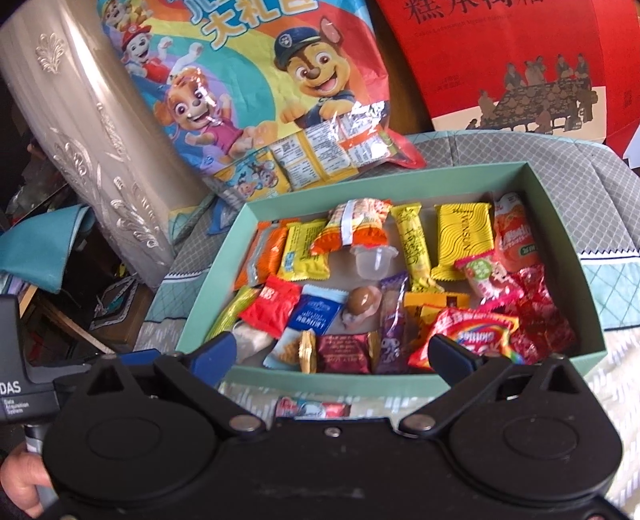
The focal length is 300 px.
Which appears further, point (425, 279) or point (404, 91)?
point (404, 91)

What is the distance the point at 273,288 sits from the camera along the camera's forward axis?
31.2cm

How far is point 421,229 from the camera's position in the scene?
1.042ft

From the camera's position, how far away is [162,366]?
0.074m

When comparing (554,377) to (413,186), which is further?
(413,186)

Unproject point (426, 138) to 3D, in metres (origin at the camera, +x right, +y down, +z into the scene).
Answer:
(0.155, -0.203, 0.433)

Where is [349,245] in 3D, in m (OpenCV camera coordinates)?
(0.019, -0.019, 0.302)

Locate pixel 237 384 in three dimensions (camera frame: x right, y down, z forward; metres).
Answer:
(-0.096, 0.125, 0.281)

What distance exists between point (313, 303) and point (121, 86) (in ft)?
1.833

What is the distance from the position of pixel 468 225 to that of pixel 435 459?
28.3 cm

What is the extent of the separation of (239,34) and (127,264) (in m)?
0.627

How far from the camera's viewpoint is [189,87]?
0.342m

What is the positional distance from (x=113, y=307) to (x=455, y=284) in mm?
1032

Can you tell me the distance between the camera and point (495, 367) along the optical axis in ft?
0.247

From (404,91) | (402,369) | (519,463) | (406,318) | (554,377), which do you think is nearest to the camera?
(519,463)

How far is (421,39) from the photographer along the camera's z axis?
310 millimetres

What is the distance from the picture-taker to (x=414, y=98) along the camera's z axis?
0.403 m

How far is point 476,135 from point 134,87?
625 mm

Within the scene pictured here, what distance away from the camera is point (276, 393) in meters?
0.261

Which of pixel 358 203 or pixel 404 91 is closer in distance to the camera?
pixel 358 203

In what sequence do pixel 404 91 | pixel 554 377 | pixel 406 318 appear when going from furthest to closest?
pixel 404 91, pixel 406 318, pixel 554 377

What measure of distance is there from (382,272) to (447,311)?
0.102m

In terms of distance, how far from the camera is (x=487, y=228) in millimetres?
272
